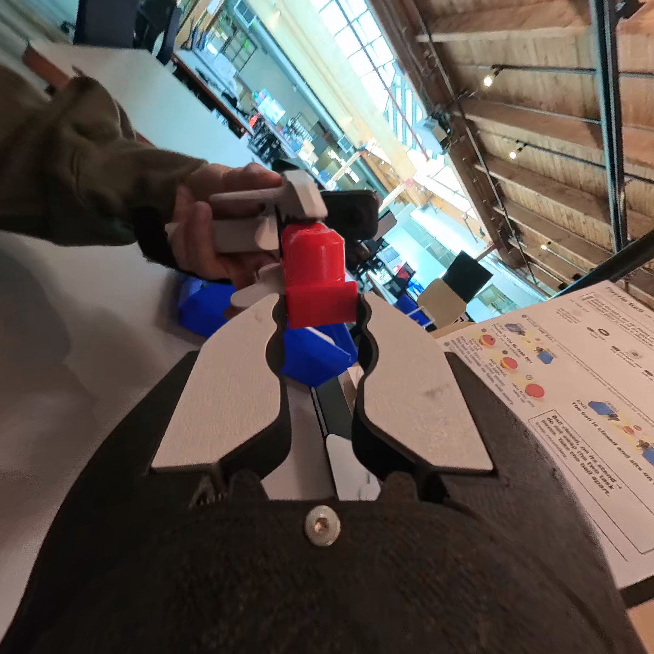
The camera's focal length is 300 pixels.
Please compare pixel 507,487 and pixel 625,328 and say which is nearer to the camera.
=> Pixel 507,487
Determine the distance from pixel 401,465 to pixel 543,188. (in millimeters)
=> Approx. 6109 mm
How far back from the lens is pixel 543,188 (millimeters)?
=> Approx. 4680 mm
What's the depth to pixel 199,175 (millimeters)?
=> Approx. 230 mm
What's the straight distance from pixel 507,487 over to pixel 477,356 (millimeters)?
=> Approx. 392 mm
Is pixel 69,179 nearer to the point the photo was taken from than pixel 477,356? Write 1 for yes and 0 for no.
=> 1
